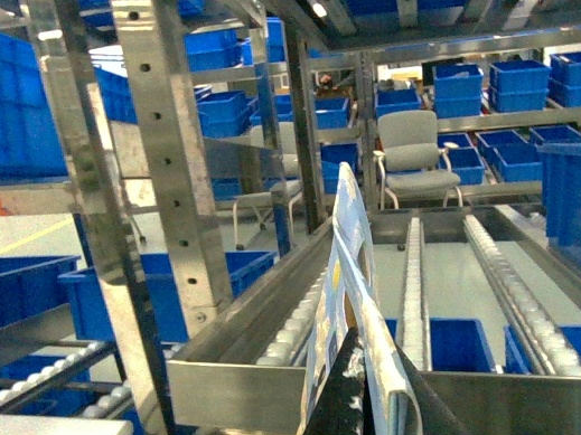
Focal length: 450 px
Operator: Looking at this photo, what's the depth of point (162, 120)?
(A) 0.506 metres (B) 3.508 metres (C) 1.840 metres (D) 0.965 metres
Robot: A
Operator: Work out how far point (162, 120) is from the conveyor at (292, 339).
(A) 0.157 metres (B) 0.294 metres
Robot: B
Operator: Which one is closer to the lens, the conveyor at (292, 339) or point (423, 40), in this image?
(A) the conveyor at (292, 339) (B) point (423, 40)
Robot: A
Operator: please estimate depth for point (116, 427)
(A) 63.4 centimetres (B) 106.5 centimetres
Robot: A
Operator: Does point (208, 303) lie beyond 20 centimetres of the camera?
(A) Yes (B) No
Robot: A
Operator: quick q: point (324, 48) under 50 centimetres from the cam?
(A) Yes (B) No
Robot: B
